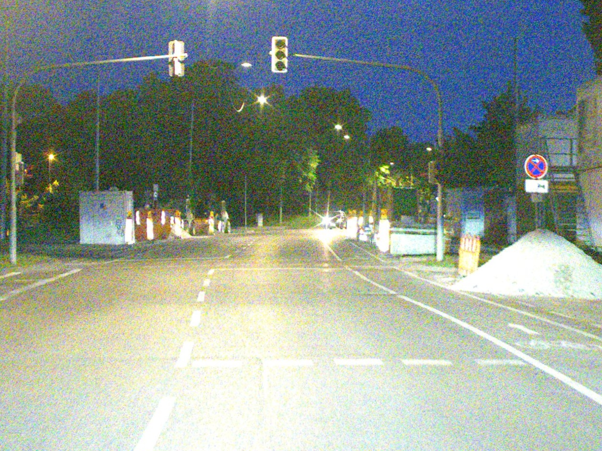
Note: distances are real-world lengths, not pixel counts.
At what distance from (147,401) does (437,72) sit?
121 feet

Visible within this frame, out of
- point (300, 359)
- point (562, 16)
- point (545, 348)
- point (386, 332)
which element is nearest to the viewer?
point (300, 359)

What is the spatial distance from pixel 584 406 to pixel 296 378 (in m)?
3.26

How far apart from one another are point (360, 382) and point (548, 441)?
3.94m

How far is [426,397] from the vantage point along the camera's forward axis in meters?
13.9

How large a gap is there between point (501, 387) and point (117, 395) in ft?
11.1

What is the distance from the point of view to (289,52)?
49.1 meters

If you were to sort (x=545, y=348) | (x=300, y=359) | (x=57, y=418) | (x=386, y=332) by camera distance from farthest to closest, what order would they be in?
(x=386, y=332)
(x=545, y=348)
(x=300, y=359)
(x=57, y=418)

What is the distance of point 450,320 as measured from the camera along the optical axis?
23431 mm

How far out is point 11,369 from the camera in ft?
55.2

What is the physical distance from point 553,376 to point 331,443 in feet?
16.1

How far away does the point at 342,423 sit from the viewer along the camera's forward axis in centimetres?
1227

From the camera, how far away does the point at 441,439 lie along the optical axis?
11.3 metres

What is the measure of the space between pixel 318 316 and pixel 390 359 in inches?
264

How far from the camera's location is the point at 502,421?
40.5 feet

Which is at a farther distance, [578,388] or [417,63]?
[417,63]

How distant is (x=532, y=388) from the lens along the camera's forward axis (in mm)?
14544

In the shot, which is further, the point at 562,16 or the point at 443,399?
the point at 562,16

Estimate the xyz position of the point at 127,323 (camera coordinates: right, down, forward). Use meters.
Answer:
(-2.36, 1.33, 22.99)

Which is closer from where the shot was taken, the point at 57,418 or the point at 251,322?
the point at 57,418

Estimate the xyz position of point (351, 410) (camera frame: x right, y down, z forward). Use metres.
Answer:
(0.39, 1.43, 13.01)

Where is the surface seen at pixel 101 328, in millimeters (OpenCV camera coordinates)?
(-2610, 1343, 22065)

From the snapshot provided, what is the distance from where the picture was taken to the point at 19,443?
11194mm
